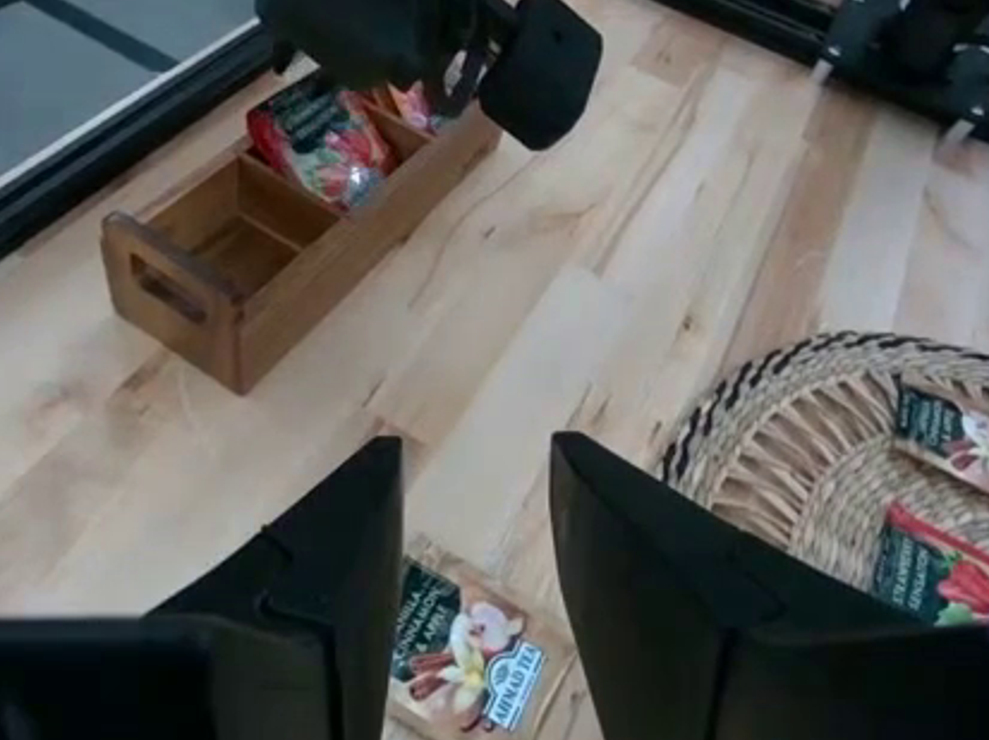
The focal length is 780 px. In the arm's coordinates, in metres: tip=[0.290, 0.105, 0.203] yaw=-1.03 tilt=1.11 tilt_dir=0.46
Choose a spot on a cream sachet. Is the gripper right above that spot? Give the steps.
Cream sachet: at (470, 652)
Where the gripper would land: below the picture
Gap right in the picture ~ 0.041 m
Gap up in the picture ~ 0.045 m
Picture right, in the arm's axes = (cos(yaw), sin(yaw)) = (cos(-1.03), sin(-1.03)) = (0.515, -0.857)
Picture up, in the arm's axes = (-sin(yaw), cos(yaw)) = (0.857, 0.515)
Move = gap right * picture right + gap up * picture up = 0.041 * (0.515, -0.857) + 0.045 * (0.857, 0.515) = (0.060, -0.012) m
Target = tip + move = (0.290, 0.105) + (0.060, -0.012) = (0.350, 0.093) m
Length of the move = sqrt(0.060**2 + (-0.012)**2) = 0.061 m
Lined up (within 0.02 m)? 0.061 >= 0.02, so no
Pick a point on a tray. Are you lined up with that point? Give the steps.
Tray: at (216, 281)
Where the gripper would land: below the picture
Gap right in the picture ~ -0.066 m
Gap up in the picture ~ 0.158 m
Picture right, in the arm's axes = (cos(yaw), sin(yaw)) = (cos(-1.03), sin(-1.03)) = (0.515, -0.857)
Picture up, in the arm's axes = (-sin(yaw), cos(yaw)) = (0.857, 0.515)
Move = gap right * picture right + gap up * picture up = -0.066 * (0.515, -0.857) + 0.158 * (0.857, 0.515) = (0.101, 0.138) m
Target = tip + move = (0.290, 0.105) + (0.101, 0.138) = (0.391, 0.243) m
Length of the move = sqrt(0.101**2 + 0.138**2) = 0.171 m
Lined up (within 0.02 m)? 0.171 >= 0.02, so no
